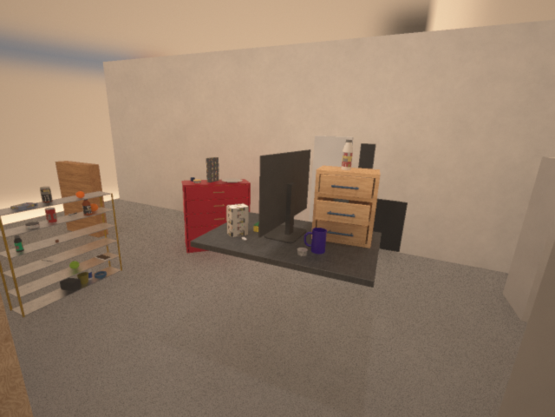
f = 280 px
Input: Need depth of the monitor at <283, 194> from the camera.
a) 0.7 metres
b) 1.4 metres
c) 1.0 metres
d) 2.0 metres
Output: b)
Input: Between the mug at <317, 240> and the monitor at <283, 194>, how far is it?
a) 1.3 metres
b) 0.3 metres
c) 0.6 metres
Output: b)
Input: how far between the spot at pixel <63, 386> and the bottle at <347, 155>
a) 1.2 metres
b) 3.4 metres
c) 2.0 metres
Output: c)
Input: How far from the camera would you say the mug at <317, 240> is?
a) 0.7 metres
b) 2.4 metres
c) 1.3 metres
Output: c)
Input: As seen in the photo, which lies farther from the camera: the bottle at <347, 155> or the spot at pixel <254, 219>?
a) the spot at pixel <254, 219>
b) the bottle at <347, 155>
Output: a)
